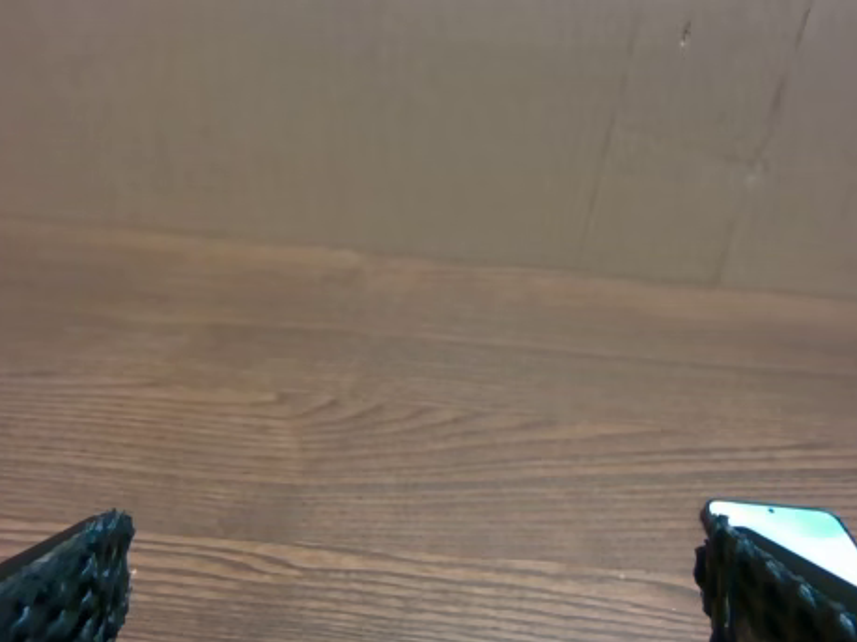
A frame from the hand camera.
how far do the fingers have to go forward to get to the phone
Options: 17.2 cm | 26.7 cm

17.2 cm

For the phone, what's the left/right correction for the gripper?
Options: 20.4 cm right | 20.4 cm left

20.4 cm right

